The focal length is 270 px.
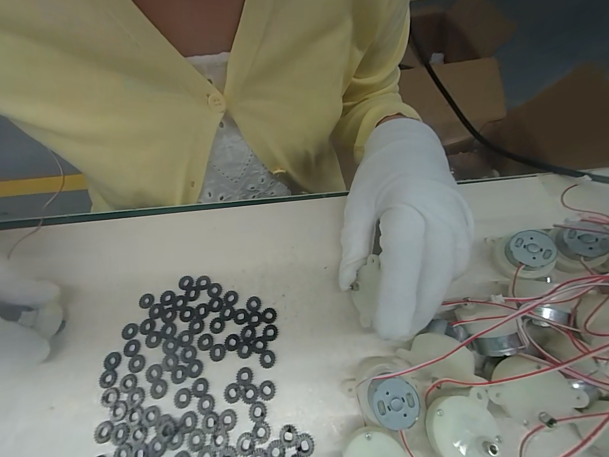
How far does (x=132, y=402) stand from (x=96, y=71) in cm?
20.9

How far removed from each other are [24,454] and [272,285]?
17.3 centimetres

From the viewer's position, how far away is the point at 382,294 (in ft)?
0.475

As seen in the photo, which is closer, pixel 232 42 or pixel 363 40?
pixel 232 42

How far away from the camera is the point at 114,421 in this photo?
6.49 inches

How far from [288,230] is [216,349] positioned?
100 mm

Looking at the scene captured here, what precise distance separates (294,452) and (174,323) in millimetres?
111

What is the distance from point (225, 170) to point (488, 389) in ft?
0.784

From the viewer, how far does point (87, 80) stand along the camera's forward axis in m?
0.170

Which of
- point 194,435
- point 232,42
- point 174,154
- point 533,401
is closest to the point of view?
point 533,401

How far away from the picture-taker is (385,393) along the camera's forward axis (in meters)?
0.138

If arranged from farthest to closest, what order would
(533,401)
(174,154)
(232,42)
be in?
(174,154) > (232,42) > (533,401)

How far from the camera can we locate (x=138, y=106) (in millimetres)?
186

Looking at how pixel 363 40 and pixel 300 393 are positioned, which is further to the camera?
pixel 363 40

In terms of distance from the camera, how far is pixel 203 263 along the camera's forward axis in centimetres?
20.8

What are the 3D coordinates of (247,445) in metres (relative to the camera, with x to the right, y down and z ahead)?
(-0.033, 0.125, 0.155)

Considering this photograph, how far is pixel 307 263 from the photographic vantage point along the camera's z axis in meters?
0.204

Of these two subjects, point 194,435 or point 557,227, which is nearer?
point 194,435

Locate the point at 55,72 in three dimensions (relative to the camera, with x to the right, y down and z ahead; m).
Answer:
(-0.153, -0.096, 0.165)

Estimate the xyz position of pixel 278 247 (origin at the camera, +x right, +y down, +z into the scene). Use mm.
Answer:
(-21, 15, 212)

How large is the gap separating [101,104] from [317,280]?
0.190m

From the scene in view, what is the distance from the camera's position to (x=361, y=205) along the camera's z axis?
0.603 ft

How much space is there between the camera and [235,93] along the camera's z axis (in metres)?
0.198
